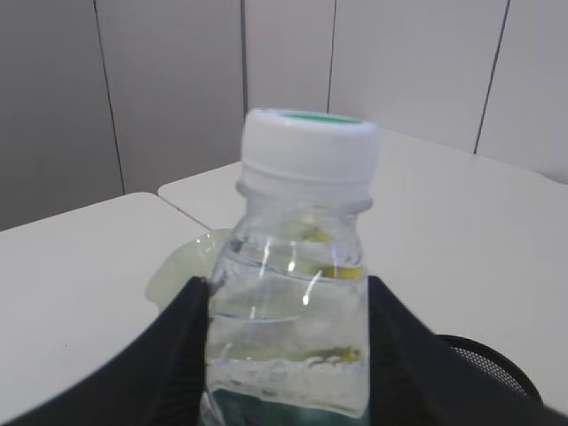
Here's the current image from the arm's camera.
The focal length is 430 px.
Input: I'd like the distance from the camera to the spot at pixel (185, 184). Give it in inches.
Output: 30.5
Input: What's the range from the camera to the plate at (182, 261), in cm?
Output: 46.2
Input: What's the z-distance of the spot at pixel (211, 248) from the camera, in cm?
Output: 49.0
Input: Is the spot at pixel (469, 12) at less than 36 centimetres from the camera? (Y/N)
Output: N
